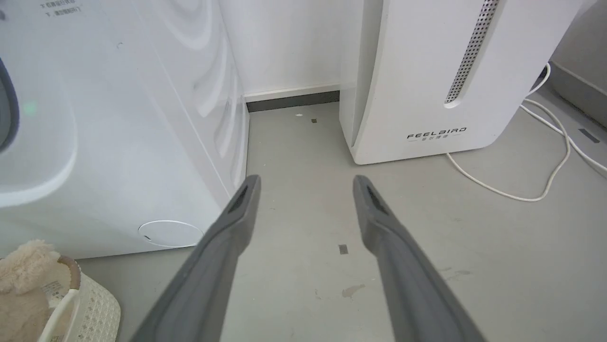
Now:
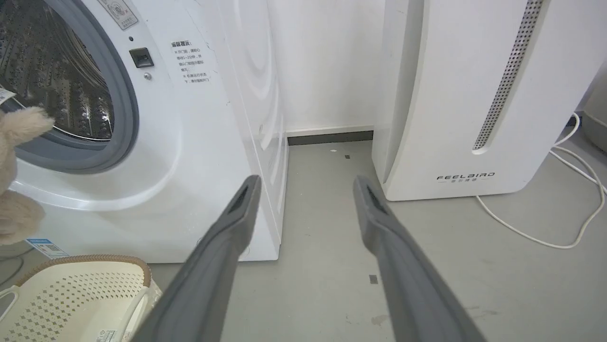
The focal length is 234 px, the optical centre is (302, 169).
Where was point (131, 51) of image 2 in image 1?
out of view
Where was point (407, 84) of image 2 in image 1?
[372, 26]
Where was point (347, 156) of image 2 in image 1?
[314, 121]
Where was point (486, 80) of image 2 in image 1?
[462, 18]
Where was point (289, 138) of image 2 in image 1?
[248, 104]
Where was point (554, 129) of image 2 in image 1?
[526, 81]
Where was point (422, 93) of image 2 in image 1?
[390, 36]
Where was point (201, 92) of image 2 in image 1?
[76, 32]
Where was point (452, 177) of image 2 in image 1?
[423, 135]
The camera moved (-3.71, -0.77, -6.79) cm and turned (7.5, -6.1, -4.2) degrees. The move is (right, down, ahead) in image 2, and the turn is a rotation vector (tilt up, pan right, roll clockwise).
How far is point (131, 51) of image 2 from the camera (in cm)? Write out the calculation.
Match in image 1: out of view, so can't triangulate
Depth ≈ 27.3 cm
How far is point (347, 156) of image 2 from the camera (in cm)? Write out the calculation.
Match in image 1: (314, 121)
Lens distortion: small
Without the rotation = (314, 121) rotated by (-7.5, 6.1, 4.2) degrees = (341, 154)
Shift in x = 341 - 347 = -6 px, too small to triangulate
Depth ≈ 87.3 cm
